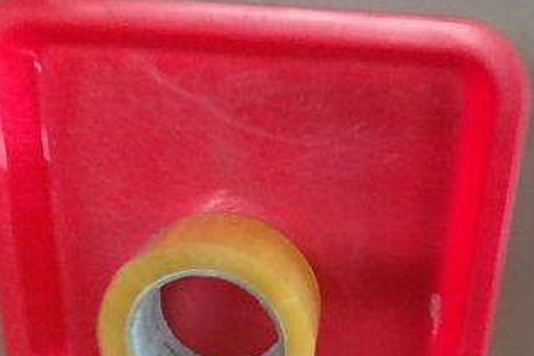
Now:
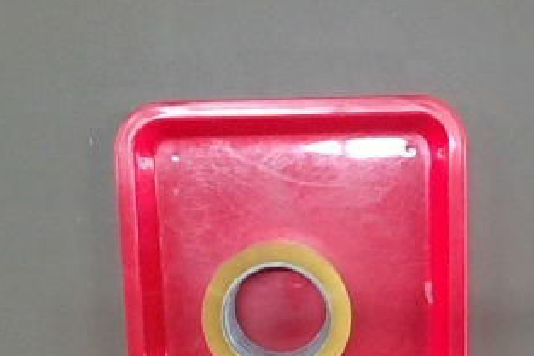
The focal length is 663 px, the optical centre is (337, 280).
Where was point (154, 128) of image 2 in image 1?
[29, 32]
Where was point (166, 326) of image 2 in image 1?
[65, 313]
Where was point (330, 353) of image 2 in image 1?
out of view
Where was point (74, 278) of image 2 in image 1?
out of view
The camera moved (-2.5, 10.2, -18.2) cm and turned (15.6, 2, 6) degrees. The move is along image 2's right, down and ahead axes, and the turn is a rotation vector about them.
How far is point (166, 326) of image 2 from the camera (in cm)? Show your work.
In image 1: (65, 313)
Lens distortion: small
With the camera's turn undone = (65, 313) rotated by (-15.6, -2, -6) degrees = (35, 536)
Parallax in y = 536 − 326 = 210 px
Pixels from centre = 536 − 280 = 256 px
Depth = (focal length × move down − pixels from centre × move ahead) ÷ parallax = (663 × 10.2 − 256 × (-18.2)) ÷ 210 = (6762.6 − (-4659.2)) ÷ 210 = 11421.8 ÷ 210 = 54.4 cm
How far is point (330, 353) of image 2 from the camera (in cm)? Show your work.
In image 1: out of view, so can't triangulate
Depth by eye ≈ 49.8 cm
